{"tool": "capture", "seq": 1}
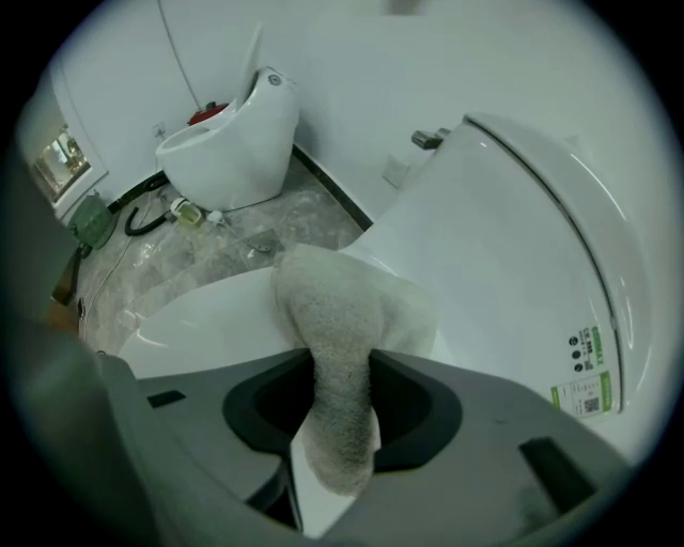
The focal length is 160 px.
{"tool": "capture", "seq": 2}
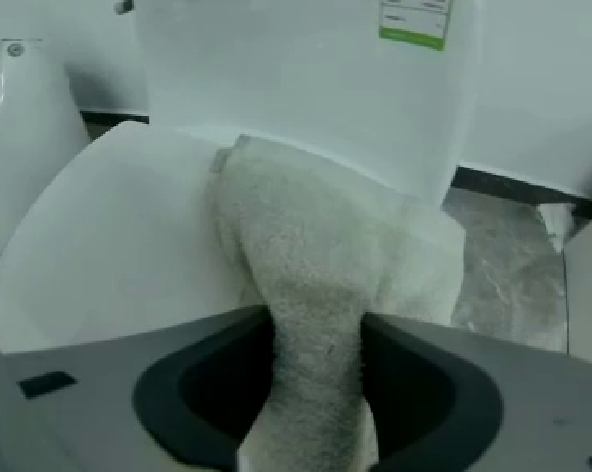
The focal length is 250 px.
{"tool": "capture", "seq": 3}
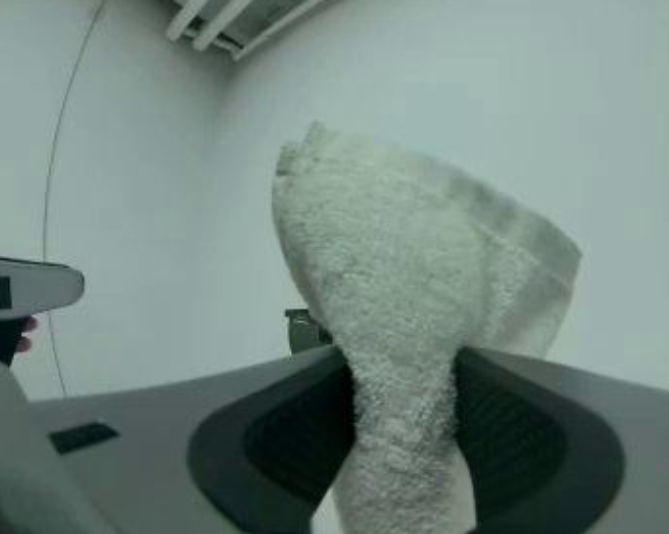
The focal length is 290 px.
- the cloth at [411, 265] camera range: 10.3 centimeters.
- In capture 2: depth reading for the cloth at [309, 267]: 9.9 centimeters.
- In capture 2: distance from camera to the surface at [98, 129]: 102.8 centimeters.
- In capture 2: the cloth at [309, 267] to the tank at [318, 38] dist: 19.2 centimeters.
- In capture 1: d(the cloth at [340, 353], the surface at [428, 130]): 56.8 centimeters.
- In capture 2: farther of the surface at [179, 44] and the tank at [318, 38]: The surface at [179, 44].
